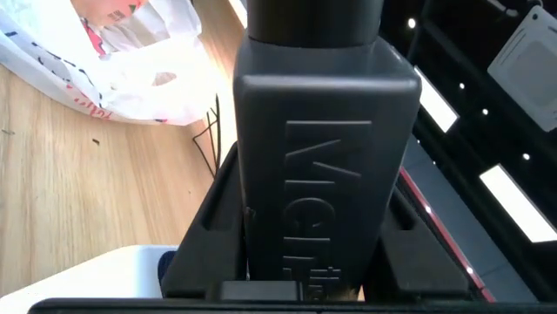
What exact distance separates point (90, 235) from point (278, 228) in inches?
5.88

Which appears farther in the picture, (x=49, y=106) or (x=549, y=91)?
(x=549, y=91)

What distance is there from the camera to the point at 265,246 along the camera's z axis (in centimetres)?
7.5

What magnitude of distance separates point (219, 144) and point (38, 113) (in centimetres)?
36.7

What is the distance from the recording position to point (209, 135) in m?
0.544

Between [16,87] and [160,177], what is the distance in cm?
14.1

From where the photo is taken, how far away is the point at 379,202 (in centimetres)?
6.7

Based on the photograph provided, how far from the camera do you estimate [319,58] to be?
58 millimetres

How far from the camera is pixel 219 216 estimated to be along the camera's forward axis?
8.4 cm

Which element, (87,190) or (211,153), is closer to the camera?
(87,190)

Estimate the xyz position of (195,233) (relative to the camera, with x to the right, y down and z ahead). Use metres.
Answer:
(-0.023, 0.021, 0.077)

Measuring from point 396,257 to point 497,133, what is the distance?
3.962m

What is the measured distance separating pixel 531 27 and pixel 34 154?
3.414m

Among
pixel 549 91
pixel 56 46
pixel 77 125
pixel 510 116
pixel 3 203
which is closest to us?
pixel 3 203

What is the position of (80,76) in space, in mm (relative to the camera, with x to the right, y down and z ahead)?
(-117, -48, 166)

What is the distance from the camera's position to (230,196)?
0.090 meters

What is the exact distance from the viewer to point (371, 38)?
0.200 ft

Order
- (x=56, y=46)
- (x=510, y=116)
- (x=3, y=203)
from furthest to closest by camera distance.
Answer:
(x=510, y=116) > (x=56, y=46) > (x=3, y=203)

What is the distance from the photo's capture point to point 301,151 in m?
0.059

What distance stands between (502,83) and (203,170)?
3.473 metres

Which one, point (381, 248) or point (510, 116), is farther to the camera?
point (510, 116)

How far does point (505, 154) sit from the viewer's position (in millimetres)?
3172

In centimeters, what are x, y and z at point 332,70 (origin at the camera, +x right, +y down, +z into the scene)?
(1.0, -1.7, 5.4)
